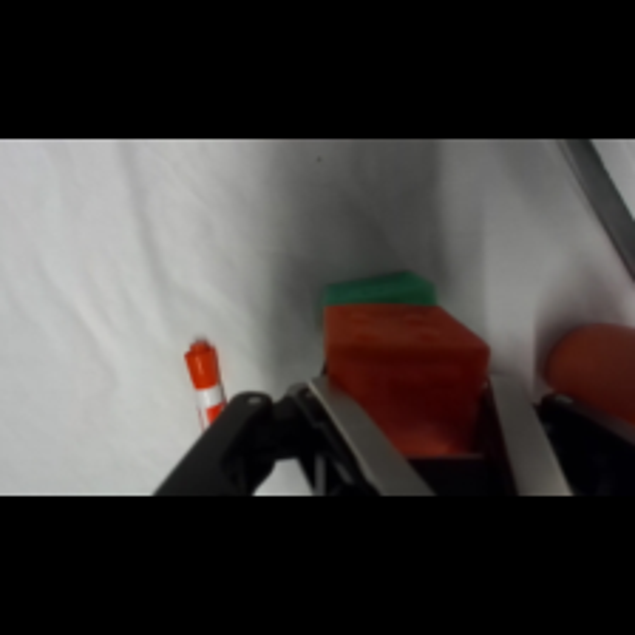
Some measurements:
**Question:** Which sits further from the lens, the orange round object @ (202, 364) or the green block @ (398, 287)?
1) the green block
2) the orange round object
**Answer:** 2)

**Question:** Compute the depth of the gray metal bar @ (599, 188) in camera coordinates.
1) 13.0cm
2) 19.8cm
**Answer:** 2)

